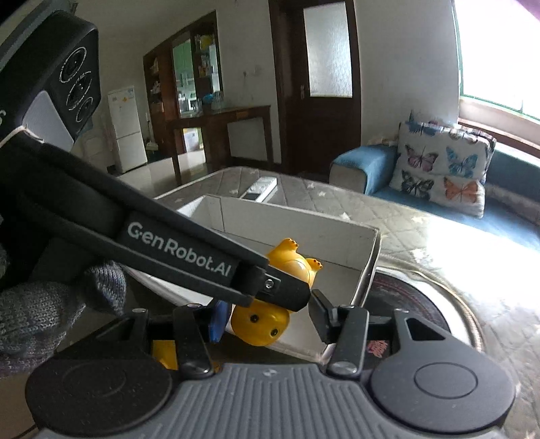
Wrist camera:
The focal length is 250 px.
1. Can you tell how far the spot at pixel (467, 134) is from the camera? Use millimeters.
Approximately 1062 mm.
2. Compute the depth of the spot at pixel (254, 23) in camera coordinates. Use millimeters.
About 1862 mm from the camera.
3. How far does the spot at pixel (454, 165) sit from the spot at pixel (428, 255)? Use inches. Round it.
Best guess: 47 in.
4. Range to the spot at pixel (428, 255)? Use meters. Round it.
The spot at pixel (428, 255) sits about 0.34 m away.
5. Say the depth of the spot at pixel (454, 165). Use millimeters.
The spot at pixel (454, 165) sits about 1118 mm away.
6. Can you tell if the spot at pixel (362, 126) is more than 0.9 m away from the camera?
yes
